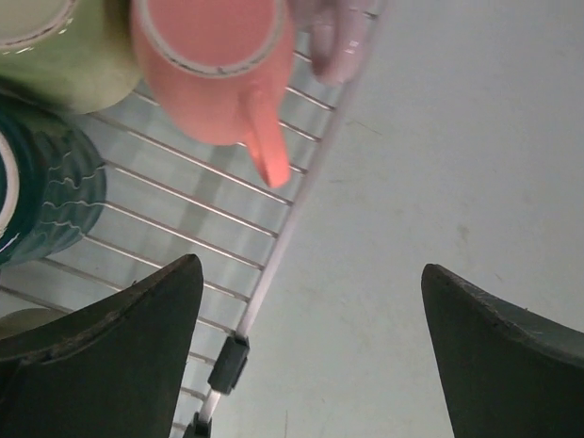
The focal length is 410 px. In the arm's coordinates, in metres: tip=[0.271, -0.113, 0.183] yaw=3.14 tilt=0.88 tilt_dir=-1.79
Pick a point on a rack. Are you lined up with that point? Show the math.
Rack: at (229, 361)
Spot straight below the gripper: (257, 245)
Offset right in the image: about -0.026 m
Offset up in the image: about -0.060 m
Image right, in the arm's axes = (cos(yaw), sin(yaw)) = (cos(3.14), sin(3.14)) = (-1.000, 0.002)
Image up, in the arm's axes = (-sin(yaw), cos(yaw)) = (-0.002, -1.000)
Move = offset right * image right + offset up * image up = -0.026 * (-1.000, 0.002) + (-0.060) * (-0.002, -1.000) = (0.026, 0.060) m
Target = tip + move = (0.271, -0.113) + (0.026, 0.060) = (0.297, -0.053) m
Distance to move = sqrt(0.026^2 + 0.060^2) = 0.065 m
Lined up (within 0.02 m)? 0.065 >= 0.02, so no
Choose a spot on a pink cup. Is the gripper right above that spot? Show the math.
Pink cup: at (215, 56)
Spot straight below the gripper: (257, 245)
Offset right in the image: about -0.033 m
Offset up in the image: about 0.085 m
Image right, in the arm's axes = (cos(yaw), sin(yaw)) = (cos(3.14), sin(3.14)) = (-1.000, 0.002)
Image up, in the arm's axes = (-sin(yaw), cos(yaw)) = (-0.002, -1.000)
Move = offset right * image right + offset up * image up = -0.033 * (-1.000, 0.002) + 0.085 * (-0.002, -1.000) = (0.033, -0.085) m
Target = tip + move = (0.271, -0.113) + (0.033, -0.085) = (0.304, -0.198) m
Distance to move = sqrt(0.033^2 + (-0.085)^2) = 0.091 m
Lined up (within 0.02 m)? 0.091 >= 0.02, so no
